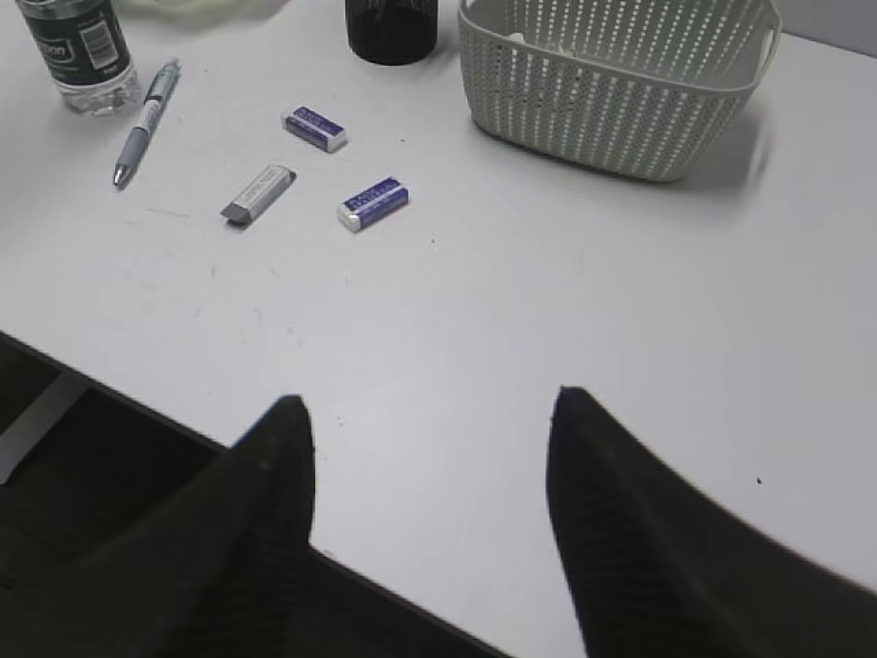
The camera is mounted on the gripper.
How far across, left or right, is the basket near column 625, row 88 from the jaws?
Right: 12.5 centimetres

The basket near column 625, row 88 — how far ahead of the fingertips along the approach axis?
33.5 centimetres

Question for the scene: gripper goes 100 centimetres ahead in its facing direction — is the blue eraser near column 303, row 122 still beyond it?
No

Relative to the gripper, how far over to the left or right is the blue eraser near column 303, row 122?
Left: 8.9 centimetres

From the gripper's perspective, how far above or below its aim is the basket near column 625, row 88?
Up: 2.1 centimetres

